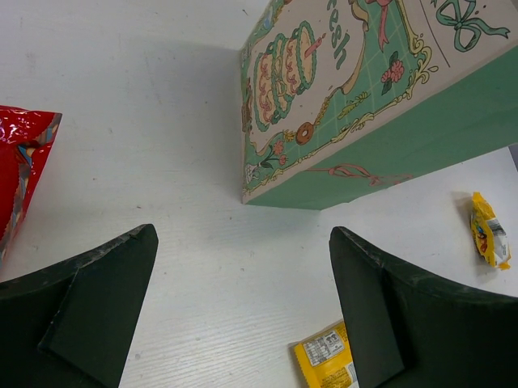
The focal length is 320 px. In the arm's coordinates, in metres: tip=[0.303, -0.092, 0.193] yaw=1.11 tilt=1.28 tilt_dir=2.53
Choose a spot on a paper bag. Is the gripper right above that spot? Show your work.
Paper bag: pixel (356, 97)
Spot straight below the gripper: (162, 272)
Error right in the image ≈ 0.079 m
Error up in the image ≈ 0.101 m
Image right, in the arm's axes = (cos(yaw), sin(yaw)) = (cos(1.11), sin(1.11)) = (0.445, 0.896)
Image up, in the arm's axes = (-sin(yaw), cos(yaw)) = (-0.896, 0.445)
Move = error right × image right + error up × image up = 0.079 × (0.445, 0.896) + 0.101 × (-0.896, 0.445) = (-0.055, 0.116) m
Target = tip + move = (0.303, -0.092) + (-0.055, 0.116) = (0.248, 0.024) m
Length of the move = √((-0.055)² + 0.116²) = 0.128 m
Lined up (within 0.02 m)? 0.128 ≥ 0.02, so no
